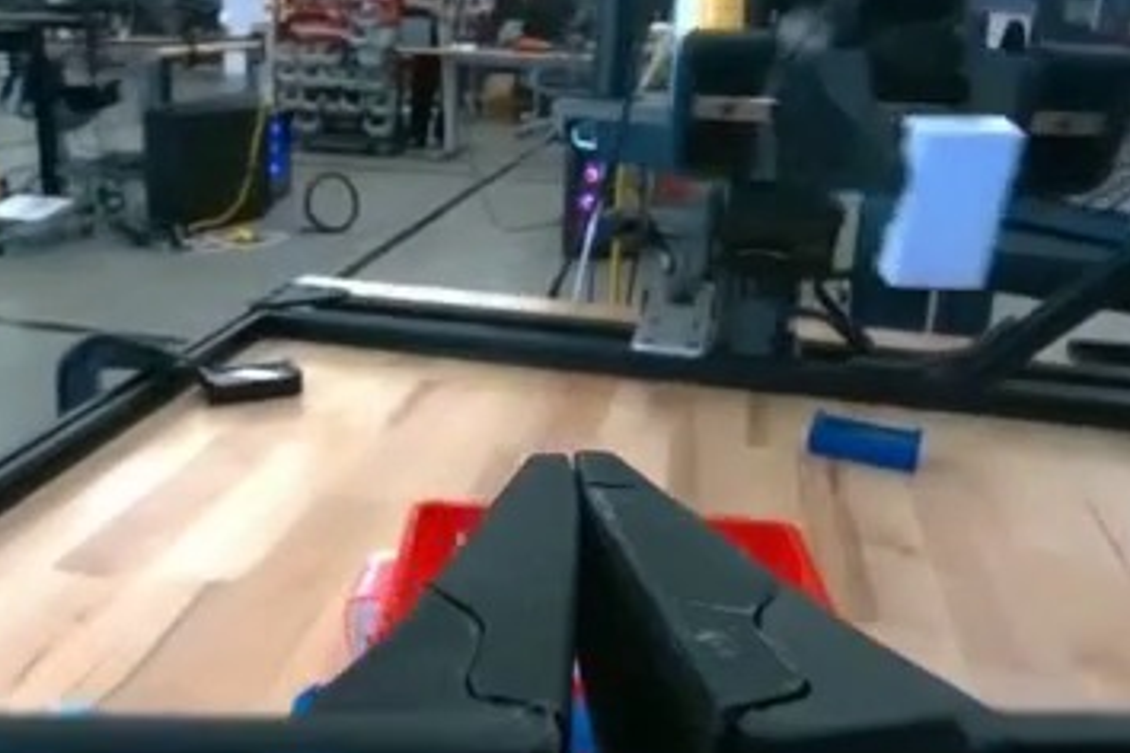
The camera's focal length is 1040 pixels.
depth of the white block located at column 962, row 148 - 35.7 centimetres
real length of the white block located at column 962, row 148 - 6.3 centimetres
